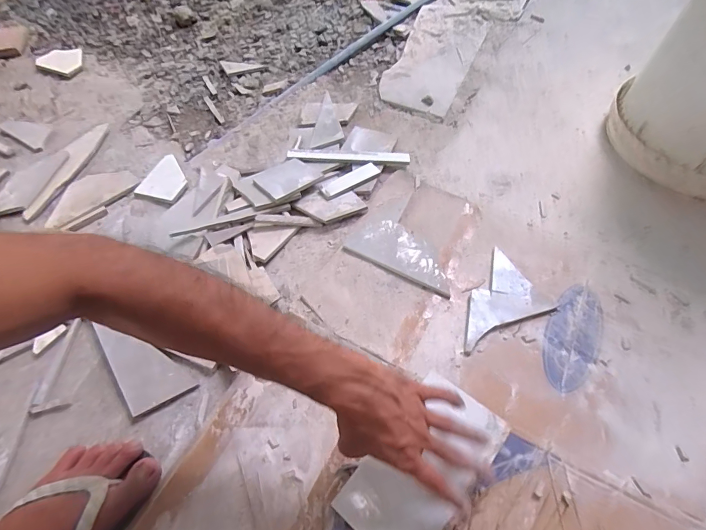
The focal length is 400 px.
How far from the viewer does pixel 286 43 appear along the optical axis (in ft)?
3.561

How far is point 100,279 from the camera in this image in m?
0.285

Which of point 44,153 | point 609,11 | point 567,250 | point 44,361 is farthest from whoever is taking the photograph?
point 609,11

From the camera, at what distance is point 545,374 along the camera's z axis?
54.0cm

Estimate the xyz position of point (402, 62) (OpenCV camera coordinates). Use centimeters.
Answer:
(11.9, -48.4, 96.0)

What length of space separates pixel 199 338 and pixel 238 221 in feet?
1.253

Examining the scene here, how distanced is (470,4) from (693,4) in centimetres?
60.7

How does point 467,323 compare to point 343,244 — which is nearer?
point 467,323

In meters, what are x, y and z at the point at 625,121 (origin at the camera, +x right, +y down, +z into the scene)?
(0.501, -0.264, 0.737)

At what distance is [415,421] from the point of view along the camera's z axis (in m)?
0.400

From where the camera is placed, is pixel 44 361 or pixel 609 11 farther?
pixel 609 11

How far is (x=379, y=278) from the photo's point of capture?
63.5 centimetres

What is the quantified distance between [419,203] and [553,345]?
314 mm

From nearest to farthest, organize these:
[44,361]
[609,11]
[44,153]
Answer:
[44,361] → [44,153] → [609,11]

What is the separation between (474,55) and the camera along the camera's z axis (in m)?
0.981

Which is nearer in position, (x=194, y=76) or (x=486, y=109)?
(x=486, y=109)

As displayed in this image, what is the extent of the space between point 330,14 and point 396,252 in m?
0.881

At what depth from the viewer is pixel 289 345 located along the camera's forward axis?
35.1 cm

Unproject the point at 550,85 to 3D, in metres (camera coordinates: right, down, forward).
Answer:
(0.444, -0.404, 0.903)

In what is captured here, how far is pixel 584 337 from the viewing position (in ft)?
1.869

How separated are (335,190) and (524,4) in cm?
86.1

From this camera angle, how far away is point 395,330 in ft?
1.906

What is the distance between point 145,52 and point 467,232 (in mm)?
997
